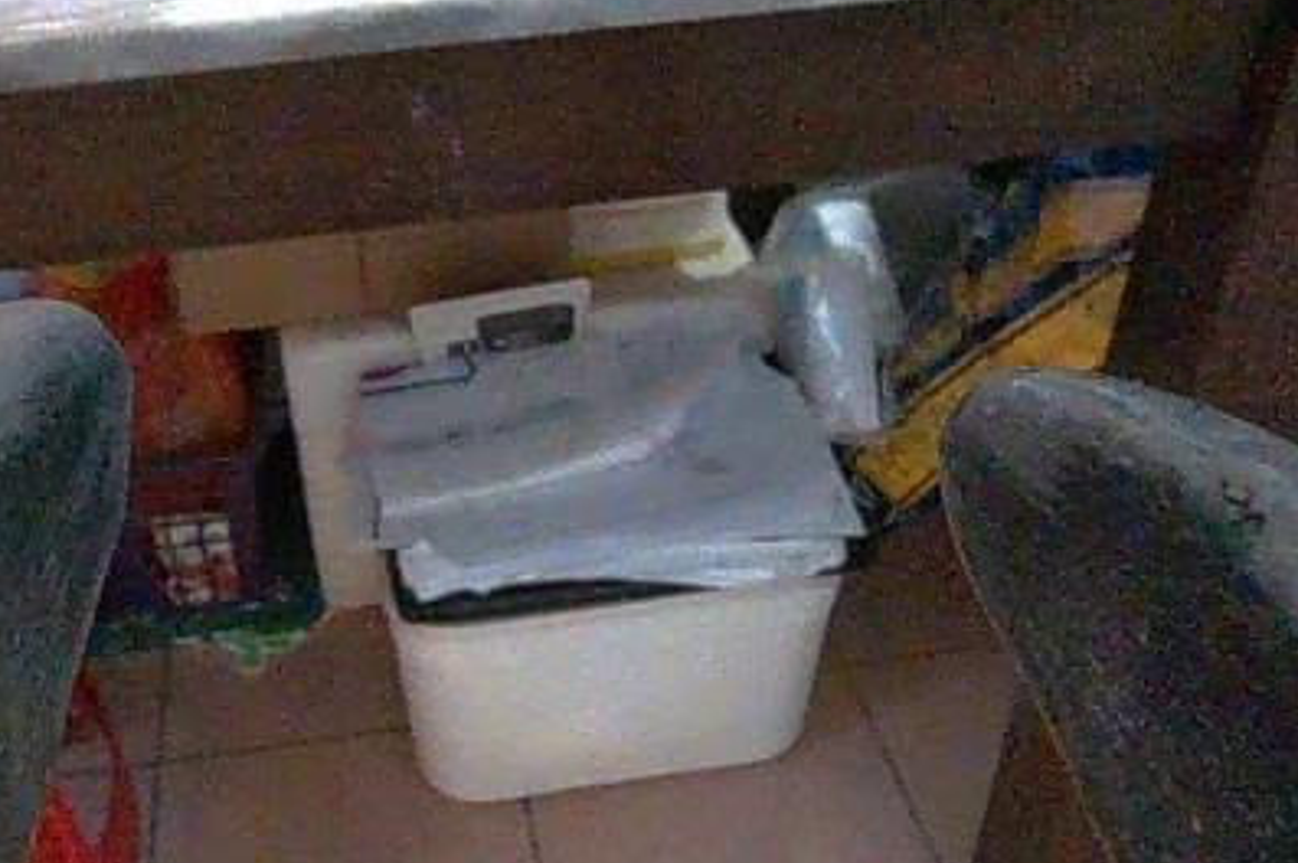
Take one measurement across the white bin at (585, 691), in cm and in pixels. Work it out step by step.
Physical size ≈ 30.0 cm
Opposite edges: (406, 703), (811, 676)
Apparent size = √((811 - 406)² + (703 - 676)²) = 406 px
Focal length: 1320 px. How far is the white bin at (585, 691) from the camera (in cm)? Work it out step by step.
Depth = focal length · physical size / apparent size = 1320 · 30.0 / 406 = 97.5 cm
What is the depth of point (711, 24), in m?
0.422
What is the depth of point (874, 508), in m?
1.100
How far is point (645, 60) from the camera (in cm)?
42.6
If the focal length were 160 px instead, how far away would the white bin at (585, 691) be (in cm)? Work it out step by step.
Depth = focal length · physical size / apparent size = 160 · 30.0 / 406 = 11.8 cm
